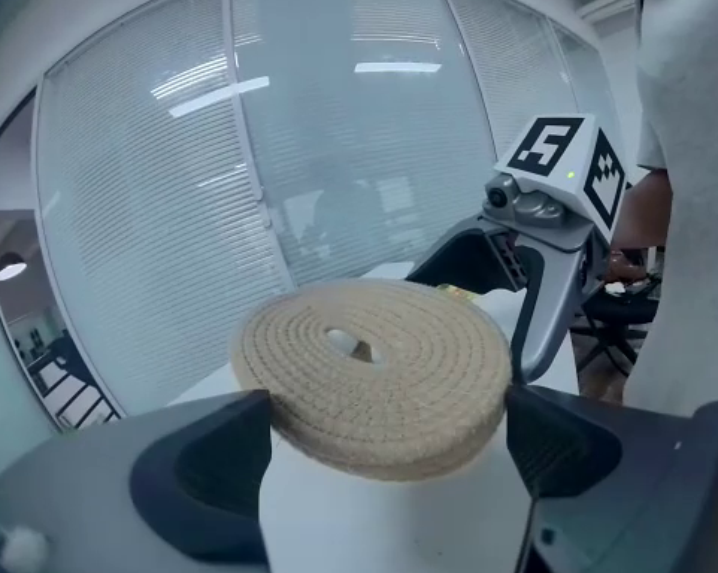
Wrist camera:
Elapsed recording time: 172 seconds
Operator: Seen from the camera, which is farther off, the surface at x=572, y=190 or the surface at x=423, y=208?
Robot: The surface at x=423, y=208.
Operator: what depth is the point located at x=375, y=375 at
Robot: 10.9 cm.
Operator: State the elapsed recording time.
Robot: 172 seconds
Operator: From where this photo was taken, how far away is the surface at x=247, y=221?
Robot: 76.8 cm.
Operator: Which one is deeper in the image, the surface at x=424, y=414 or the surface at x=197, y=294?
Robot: The surface at x=197, y=294.
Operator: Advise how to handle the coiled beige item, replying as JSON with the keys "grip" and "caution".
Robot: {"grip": "Hold it firmly from both sides, keeping the layers pressed together", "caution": "Avoid pushing on the centre or loosening the outer end, as the coil may unravel"}
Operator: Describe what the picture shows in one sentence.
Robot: A gripper holds a coiled beige strap above a white surface, with another gripper bearing black-and-white markers nearby and glass panels with blinds behind.
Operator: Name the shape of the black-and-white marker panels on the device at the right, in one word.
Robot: Square
